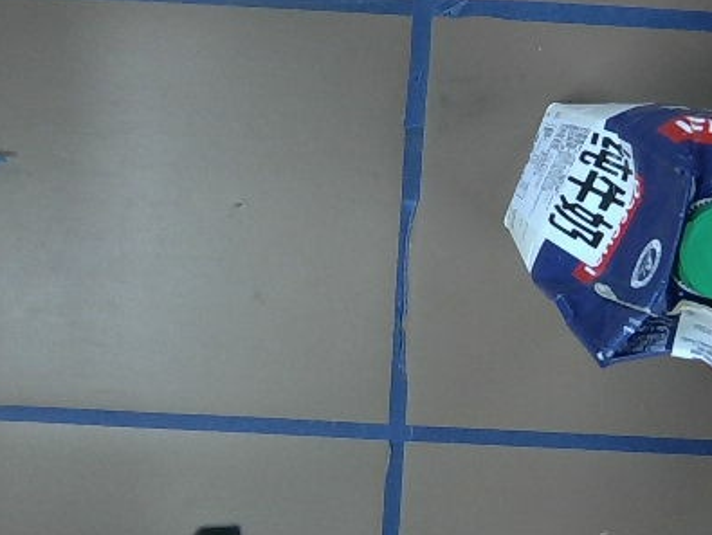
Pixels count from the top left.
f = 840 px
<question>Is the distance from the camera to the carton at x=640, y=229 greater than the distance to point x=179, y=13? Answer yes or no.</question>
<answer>no</answer>
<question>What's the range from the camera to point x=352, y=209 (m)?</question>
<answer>0.453 m</answer>
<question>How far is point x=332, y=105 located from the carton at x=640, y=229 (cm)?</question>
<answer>20.5 cm</answer>
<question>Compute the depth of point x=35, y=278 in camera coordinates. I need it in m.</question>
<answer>0.478 m</answer>
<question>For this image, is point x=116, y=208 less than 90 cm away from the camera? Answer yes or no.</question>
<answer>yes</answer>
